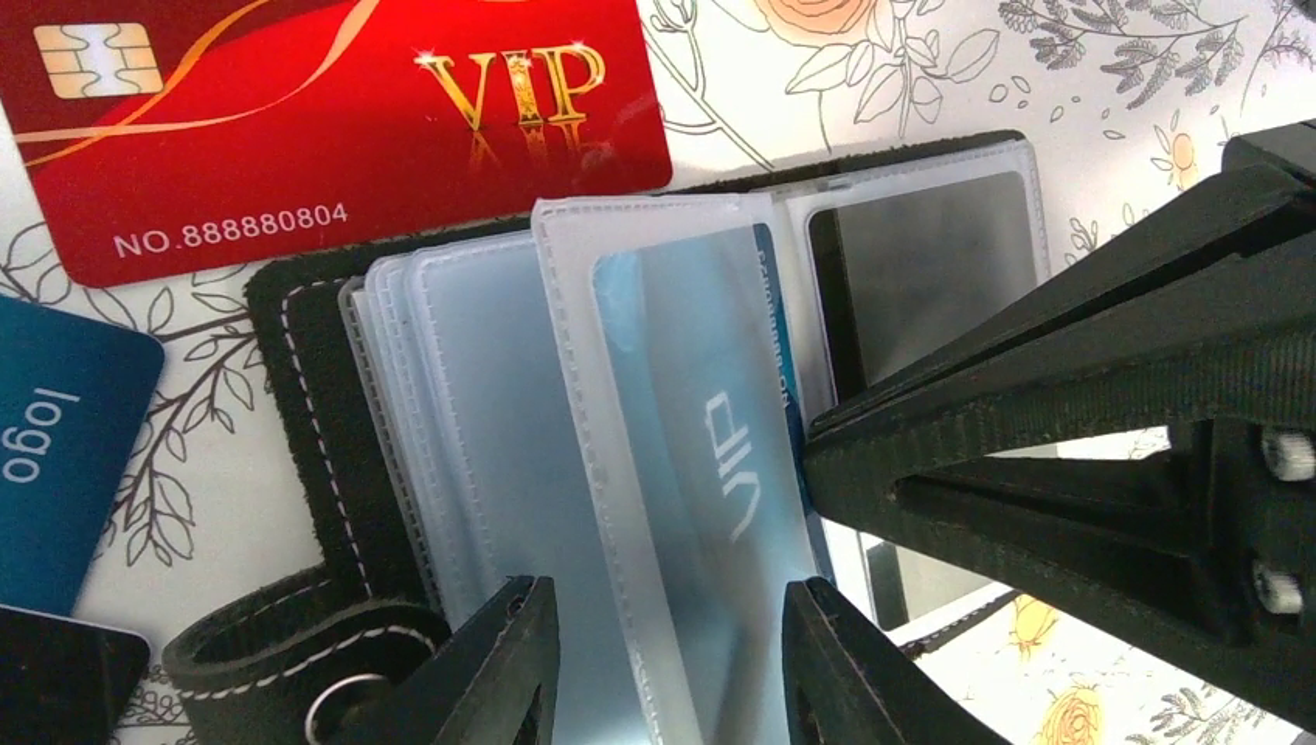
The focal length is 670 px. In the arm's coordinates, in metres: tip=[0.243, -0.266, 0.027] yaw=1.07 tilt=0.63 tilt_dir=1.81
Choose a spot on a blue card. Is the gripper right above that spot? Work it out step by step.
Blue card: at (79, 368)
Where the gripper would land: (649, 596)
Offset right in the image ~ -0.070 m
Offset up in the image ~ 0.036 m
Image right, in the arm's axes = (cos(yaw), sin(yaw)) = (cos(1.07), sin(1.07)) = (0.480, 0.877)
Image up, in the arm's axes = (-sin(yaw), cos(yaw)) = (-0.877, 0.480)
Move = offset right * image right + offset up * image up = -0.070 * (0.480, 0.877) + 0.036 * (-0.877, 0.480) = (-0.065, -0.044) m
New position = tip + move = (0.243, -0.266) + (-0.065, -0.044) = (0.178, -0.310) m
Length of the move = sqrt((-0.065)**2 + (-0.044)**2) = 0.078 m
Lined up (within 0.02 m)? 0.078 >= 0.02, so no
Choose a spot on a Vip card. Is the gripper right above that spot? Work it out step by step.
Vip card: at (244, 131)
Where the gripper would land: (649, 596)
Offset right in the image ~ -0.052 m
Offset up in the image ~ 0.067 m
Image right, in the arm's axes = (cos(yaw), sin(yaw)) = (cos(1.07), sin(1.07)) = (0.480, 0.877)
Image up, in the arm's axes = (-sin(yaw), cos(yaw)) = (-0.877, 0.480)
Move = offset right * image right + offset up * image up = -0.052 * (0.480, 0.877) + 0.067 * (-0.877, 0.480) = (-0.084, -0.013) m
New position = tip + move = (0.243, -0.266) + (-0.084, -0.013) = (0.159, -0.279) m
Length of the move = sqrt((-0.084)**2 + (-0.013)**2) = 0.085 m
Lined up (within 0.02 m)? 0.085 >= 0.02, so no
